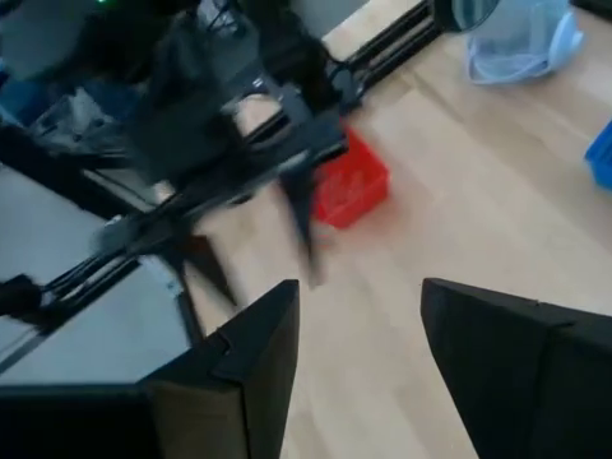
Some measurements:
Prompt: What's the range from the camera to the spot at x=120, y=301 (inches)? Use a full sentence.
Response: From the lens, the spot at x=120, y=301 is about 74.5in away.

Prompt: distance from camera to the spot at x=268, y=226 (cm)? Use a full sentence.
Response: The distance between the lens and the spot at x=268, y=226 is 64.6cm.

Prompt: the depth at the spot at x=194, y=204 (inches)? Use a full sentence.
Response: Relative to the camera, the spot at x=194, y=204 sits at a depth of 10.9in.

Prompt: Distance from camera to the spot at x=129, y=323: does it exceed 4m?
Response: No

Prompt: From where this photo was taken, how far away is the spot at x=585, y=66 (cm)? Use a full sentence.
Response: From the lens, the spot at x=585, y=66 is about 52.4cm away.

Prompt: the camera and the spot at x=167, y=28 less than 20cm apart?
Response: No

